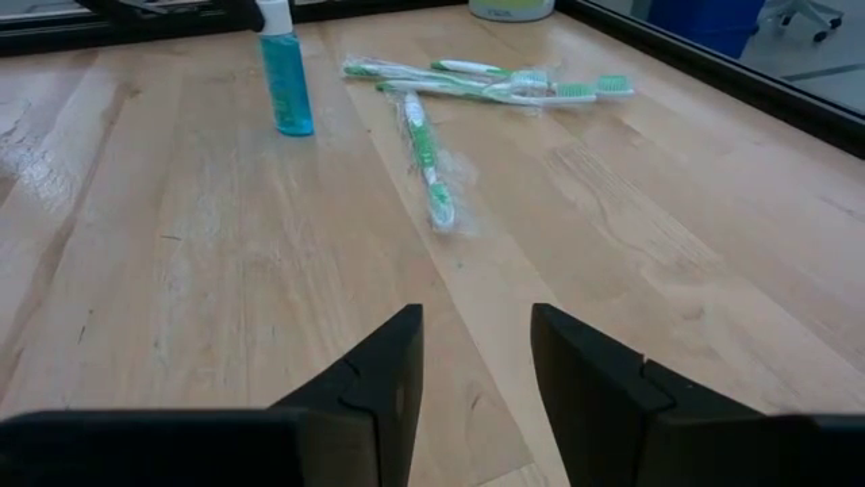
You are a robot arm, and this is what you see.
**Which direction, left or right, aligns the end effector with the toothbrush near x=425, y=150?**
left

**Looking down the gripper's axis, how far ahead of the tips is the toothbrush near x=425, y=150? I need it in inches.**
8.1 inches

